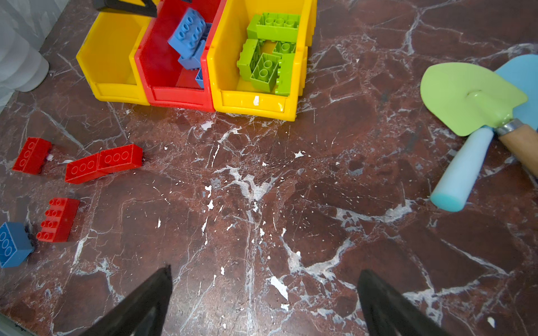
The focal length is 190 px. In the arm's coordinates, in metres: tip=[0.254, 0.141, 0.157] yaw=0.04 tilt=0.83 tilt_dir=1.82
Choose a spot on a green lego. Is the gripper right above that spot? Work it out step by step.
Green lego: pixel (264, 74)
Spot straight below the gripper: (287, 255)
Error right in the image ≈ -0.020 m
Error up in the image ≈ 0.243 m
Image right, in the arm's axes = (cos(yaw), sin(yaw)) = (cos(0.04), sin(0.04)) = (0.999, 0.040)
Image up, in the arm's axes = (-sin(yaw), cos(yaw)) = (-0.040, 0.999)
Move = error right * image right + error up * image up = -0.020 * (0.999, 0.040) + 0.243 * (-0.040, 0.999) = (-0.030, 0.242) m
Target = tip + move = (0.254, 0.141) + (-0.030, 0.242) = (0.224, 0.383) m
Distance to move = sqrt((-0.030)^2 + 0.242^2) = 0.244 m
Lined up (within 0.02 m)? 0.244 >= 0.02, so no
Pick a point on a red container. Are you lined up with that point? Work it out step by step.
Red container: pixel (172, 89)
Spot straight below the gripper: (287, 255)
Error right in the image ≈ -0.158 m
Error up in the image ≈ 0.221 m
Image right, in the arm's axes = (cos(yaw), sin(yaw)) = (cos(0.04), sin(0.04)) = (0.999, 0.040)
Image up, in the arm's axes = (-sin(yaw), cos(yaw)) = (-0.040, 0.999)
Move = error right * image right + error up * image up = -0.158 * (0.999, 0.040) + 0.221 * (-0.040, 0.999) = (-0.167, 0.214) m
Target = tip + move = (0.254, 0.141) + (-0.167, 0.214) = (0.087, 0.355) m
Distance to move = sqrt((-0.167)^2 + 0.214^2) = 0.271 m
Lined up (within 0.02 m)? 0.271 >= 0.02, so no
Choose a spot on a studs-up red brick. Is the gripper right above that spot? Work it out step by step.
Studs-up red brick: pixel (60, 214)
Spot straight below the gripper: (287, 255)
Error right in the image ≈ -0.353 m
Error up in the image ≈ 0.055 m
Image right, in the arm's axes = (cos(yaw), sin(yaw)) = (cos(0.04), sin(0.04)) = (0.999, 0.040)
Image up, in the arm's axes = (-sin(yaw), cos(yaw)) = (-0.040, 0.999)
Move = error right * image right + error up * image up = -0.353 * (0.999, 0.040) + 0.055 * (-0.040, 0.999) = (-0.355, 0.041) m
Target = tip + move = (0.254, 0.141) + (-0.355, 0.041) = (-0.101, 0.182) m
Distance to move = sqrt((-0.355)^2 + 0.041^2) = 0.357 m
Lined up (within 0.02 m)? 0.357 >= 0.02, so no
